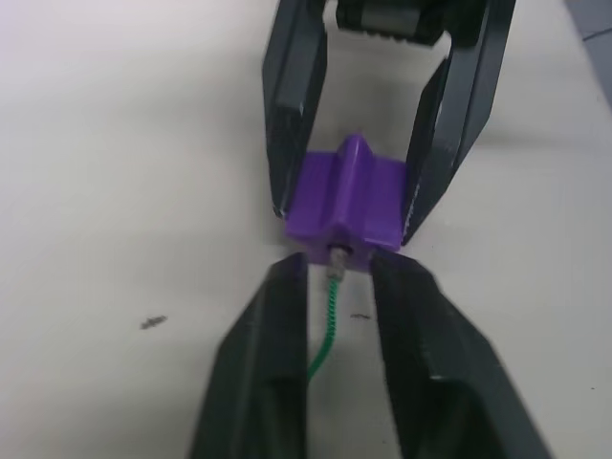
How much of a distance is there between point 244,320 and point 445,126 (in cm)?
6.8

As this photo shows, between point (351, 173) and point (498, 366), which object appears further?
point (351, 173)

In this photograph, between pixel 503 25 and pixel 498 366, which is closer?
pixel 498 366

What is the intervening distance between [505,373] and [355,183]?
0.057 m

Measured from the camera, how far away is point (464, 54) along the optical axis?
0.096 metres

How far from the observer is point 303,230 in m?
0.102

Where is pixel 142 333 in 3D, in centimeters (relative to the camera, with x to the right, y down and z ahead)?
(-4.6, 2.9, 10.4)

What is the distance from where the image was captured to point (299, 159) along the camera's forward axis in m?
0.105

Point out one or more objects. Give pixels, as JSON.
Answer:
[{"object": "lace", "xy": [331, 313]}]

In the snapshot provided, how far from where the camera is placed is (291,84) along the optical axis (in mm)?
101

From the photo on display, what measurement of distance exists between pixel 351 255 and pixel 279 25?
0.068m

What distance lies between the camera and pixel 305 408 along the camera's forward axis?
6.5 centimetres

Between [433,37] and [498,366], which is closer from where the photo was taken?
[498,366]

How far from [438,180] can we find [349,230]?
0.027 meters

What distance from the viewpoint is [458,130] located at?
0.312 ft

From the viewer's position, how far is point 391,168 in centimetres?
10.9

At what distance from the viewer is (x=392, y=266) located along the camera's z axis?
82mm

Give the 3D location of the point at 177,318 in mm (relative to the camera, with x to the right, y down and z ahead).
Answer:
(-36, 26, 106)
